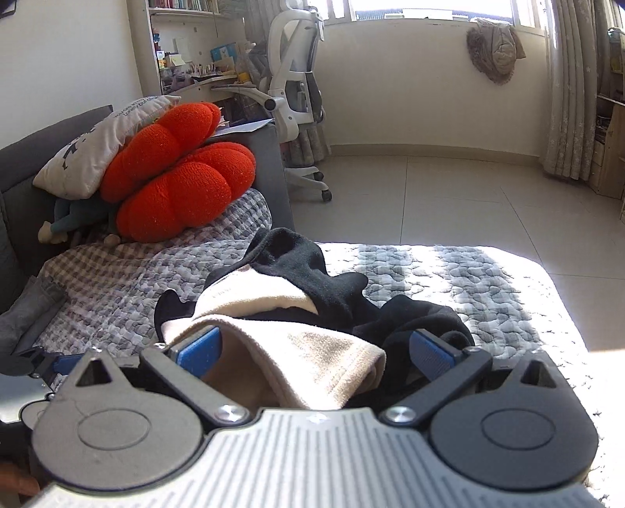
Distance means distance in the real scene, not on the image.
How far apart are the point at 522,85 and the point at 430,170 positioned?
102.6 cm

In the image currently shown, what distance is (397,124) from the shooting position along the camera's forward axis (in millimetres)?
1930

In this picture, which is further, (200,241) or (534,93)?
(534,93)

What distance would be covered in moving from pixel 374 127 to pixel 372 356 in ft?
7.068

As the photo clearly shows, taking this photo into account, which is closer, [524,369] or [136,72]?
[524,369]

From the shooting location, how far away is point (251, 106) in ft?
3.911

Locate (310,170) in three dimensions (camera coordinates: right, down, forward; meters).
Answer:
(-0.030, -0.537, 1.706)

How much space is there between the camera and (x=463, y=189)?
1.458 meters

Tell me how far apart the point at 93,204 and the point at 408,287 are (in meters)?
0.780

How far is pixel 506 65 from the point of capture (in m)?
1.303

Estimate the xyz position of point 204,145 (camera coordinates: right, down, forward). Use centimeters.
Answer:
(-31.4, -32.1, 73.5)

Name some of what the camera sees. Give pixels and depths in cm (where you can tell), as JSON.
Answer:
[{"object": "white pillow", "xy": [98, 149], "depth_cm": 48.4}, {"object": "garment", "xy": [313, 352]}, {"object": "folded grey cloth", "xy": [27, 313]}, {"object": "office chair", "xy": [293, 86], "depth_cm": 118.5}, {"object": "orange pumpkin-shaped cushion", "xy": [176, 176], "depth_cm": 52.2}]

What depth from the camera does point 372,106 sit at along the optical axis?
75.00 inches

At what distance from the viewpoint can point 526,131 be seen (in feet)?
5.104

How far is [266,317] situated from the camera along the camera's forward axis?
0.674ft

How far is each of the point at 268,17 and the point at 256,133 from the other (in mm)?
1493

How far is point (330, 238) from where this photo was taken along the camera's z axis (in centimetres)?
122.0

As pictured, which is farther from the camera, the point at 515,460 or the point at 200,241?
the point at 200,241
